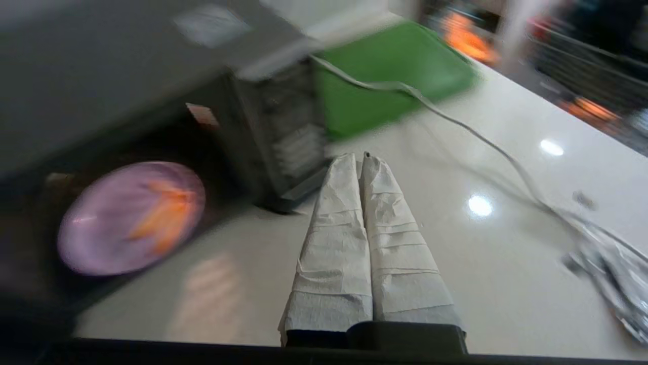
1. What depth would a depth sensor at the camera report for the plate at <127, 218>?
~517 millimetres
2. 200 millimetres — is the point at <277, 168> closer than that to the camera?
nope
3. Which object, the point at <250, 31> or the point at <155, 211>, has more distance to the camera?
the point at <155, 211>
